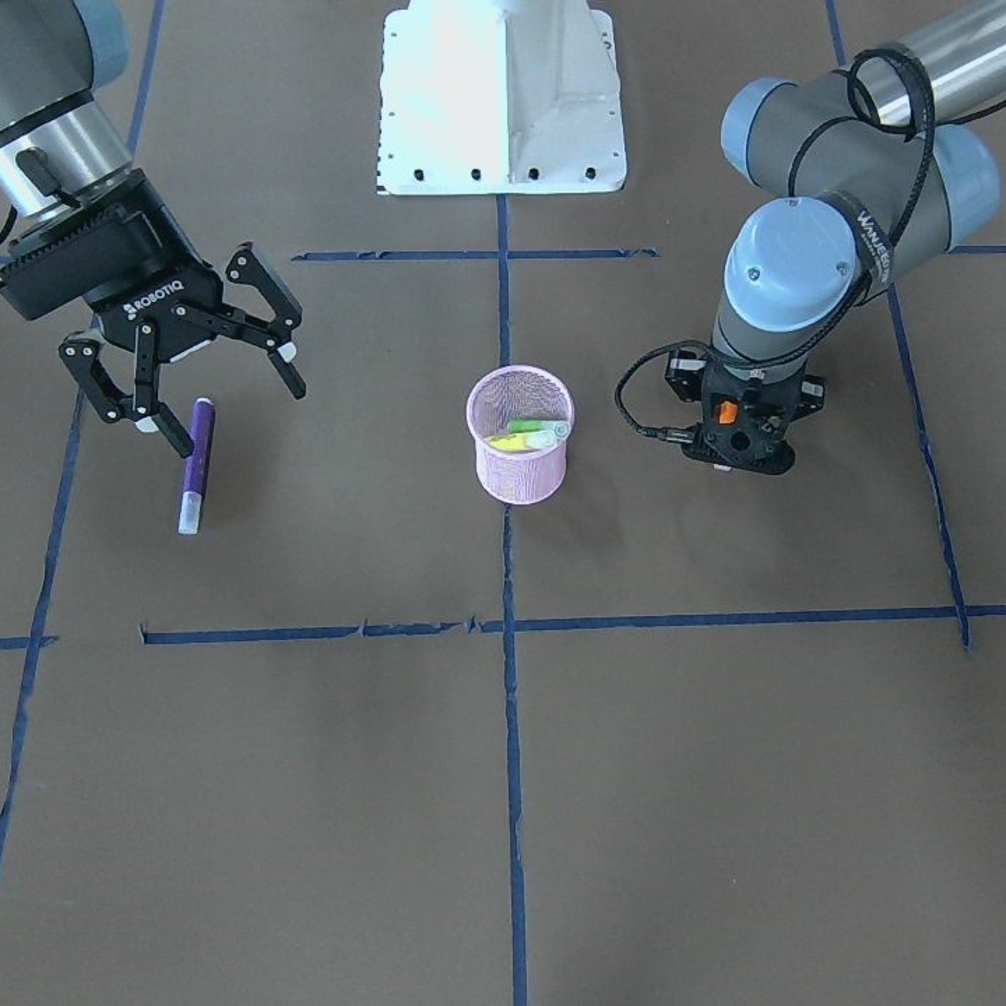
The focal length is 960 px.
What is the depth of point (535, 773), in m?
0.783
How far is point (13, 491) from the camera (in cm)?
86.6
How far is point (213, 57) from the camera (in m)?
1.087
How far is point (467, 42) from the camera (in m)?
0.949
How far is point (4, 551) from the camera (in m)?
0.845
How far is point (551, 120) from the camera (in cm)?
104.6
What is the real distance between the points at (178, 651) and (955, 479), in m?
0.719
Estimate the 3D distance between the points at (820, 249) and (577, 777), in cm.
44.9
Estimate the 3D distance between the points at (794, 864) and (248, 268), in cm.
59.7
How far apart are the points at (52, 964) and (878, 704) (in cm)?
67.6
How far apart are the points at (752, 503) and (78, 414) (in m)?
0.629
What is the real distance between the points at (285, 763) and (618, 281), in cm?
56.1
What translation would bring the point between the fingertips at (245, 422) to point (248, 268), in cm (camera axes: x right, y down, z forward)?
2.1, -9.4, -5.5
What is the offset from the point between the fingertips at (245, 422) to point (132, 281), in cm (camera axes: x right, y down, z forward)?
-3.7, -7.7, -9.1
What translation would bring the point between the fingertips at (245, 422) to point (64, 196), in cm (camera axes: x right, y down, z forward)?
-5.9, -11.7, -12.7
